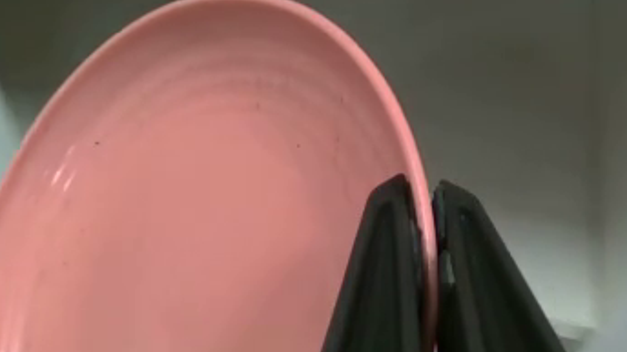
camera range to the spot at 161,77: 17.5 centimetres
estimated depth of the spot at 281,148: 15.3 centimetres
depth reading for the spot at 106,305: 17.7 centimetres
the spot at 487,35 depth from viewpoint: 51.8 centimetres
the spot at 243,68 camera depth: 16.0 centimetres
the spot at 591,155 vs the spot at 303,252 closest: The spot at 303,252
